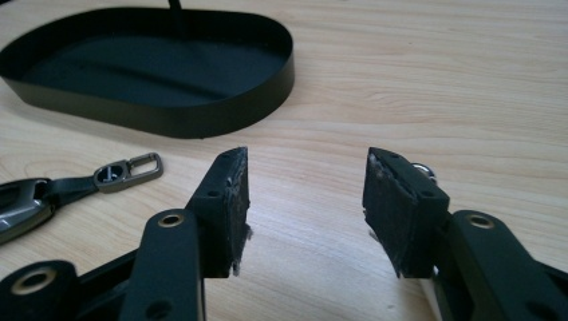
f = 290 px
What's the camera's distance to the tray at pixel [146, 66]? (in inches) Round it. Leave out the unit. 11
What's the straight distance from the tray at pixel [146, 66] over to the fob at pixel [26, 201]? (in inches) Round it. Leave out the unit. 7
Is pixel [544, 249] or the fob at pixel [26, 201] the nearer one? pixel [544, 249]
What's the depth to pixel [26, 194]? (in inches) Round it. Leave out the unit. 7
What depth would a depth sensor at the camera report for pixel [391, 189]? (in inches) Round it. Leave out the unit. 3
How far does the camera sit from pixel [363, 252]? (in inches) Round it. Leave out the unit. 6
